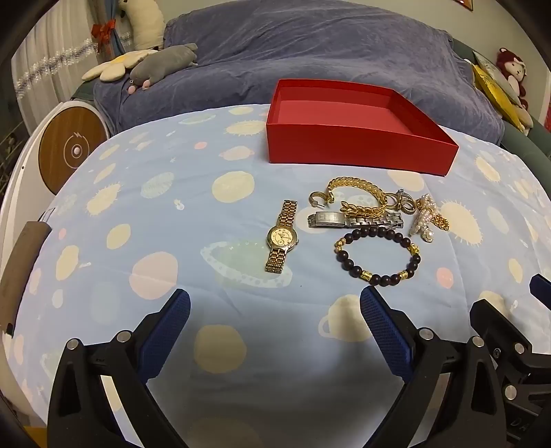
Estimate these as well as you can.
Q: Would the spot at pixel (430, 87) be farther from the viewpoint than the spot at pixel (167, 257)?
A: yes
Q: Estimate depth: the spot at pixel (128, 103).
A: 73.2 cm
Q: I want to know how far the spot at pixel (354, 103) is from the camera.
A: 36.0 cm
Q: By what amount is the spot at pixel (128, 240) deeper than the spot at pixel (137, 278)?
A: 2.6 cm
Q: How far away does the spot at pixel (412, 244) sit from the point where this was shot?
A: 15.3 cm
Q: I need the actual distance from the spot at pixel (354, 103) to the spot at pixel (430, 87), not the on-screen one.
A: 73.4 cm
